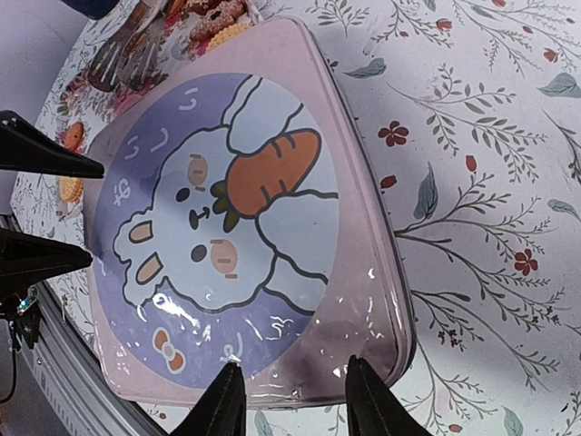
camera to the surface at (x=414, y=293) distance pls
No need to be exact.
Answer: That's 153 mm.
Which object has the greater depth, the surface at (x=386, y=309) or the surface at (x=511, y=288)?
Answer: That would be the surface at (x=511, y=288).
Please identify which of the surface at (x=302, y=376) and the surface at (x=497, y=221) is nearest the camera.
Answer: The surface at (x=302, y=376).
